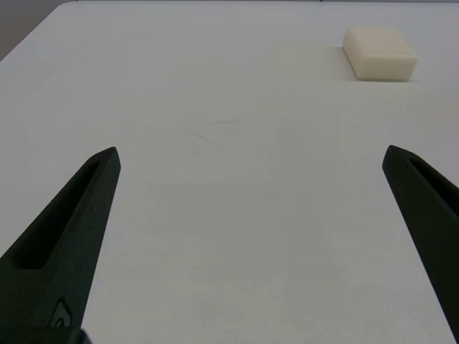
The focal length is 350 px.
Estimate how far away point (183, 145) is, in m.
0.303
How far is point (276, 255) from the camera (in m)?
0.224
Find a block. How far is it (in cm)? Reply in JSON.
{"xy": [380, 54], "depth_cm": 37.0}
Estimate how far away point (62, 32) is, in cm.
47.9
